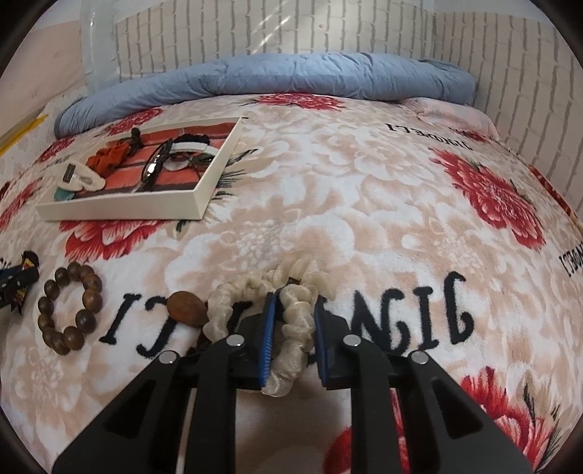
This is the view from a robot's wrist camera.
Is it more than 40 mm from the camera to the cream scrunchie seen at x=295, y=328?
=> Yes.
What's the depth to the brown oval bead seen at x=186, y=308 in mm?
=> 135 mm.
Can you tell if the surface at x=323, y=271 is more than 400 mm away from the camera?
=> No.
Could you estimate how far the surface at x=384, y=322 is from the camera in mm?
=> 131 mm.
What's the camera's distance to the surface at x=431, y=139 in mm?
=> 418 mm.
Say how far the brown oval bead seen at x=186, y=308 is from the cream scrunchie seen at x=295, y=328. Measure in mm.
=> 83 mm.
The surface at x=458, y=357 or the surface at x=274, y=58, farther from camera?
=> The surface at x=274, y=58.
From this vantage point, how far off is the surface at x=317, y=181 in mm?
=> 245 mm.
